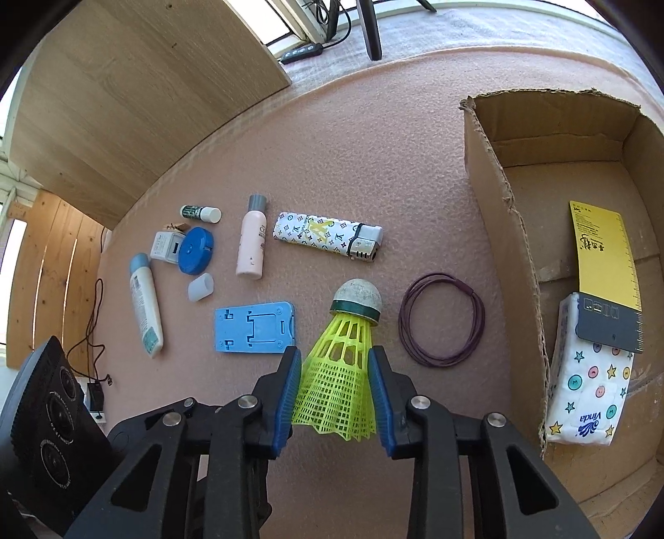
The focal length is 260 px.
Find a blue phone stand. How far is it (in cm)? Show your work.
Location: (254, 327)
Endpoints: (253, 304), (255, 353)
Apparent size = sqrt((255 - 253)^2 + (353 - 304)^2) = 49 px
Physical size: about 3.7 cm
Distance = focal length * physical size / apparent size = 260 * 3.7 / 49 = 19.6 cm
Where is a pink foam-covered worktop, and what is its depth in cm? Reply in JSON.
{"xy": [373, 166], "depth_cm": 17.4}
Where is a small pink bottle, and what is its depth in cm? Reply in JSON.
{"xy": [252, 240], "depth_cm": 18.7}
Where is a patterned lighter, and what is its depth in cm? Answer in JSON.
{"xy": [328, 236], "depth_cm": 16.7}
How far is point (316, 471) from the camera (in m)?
0.149
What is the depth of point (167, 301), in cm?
25.7
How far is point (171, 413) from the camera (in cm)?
6.5
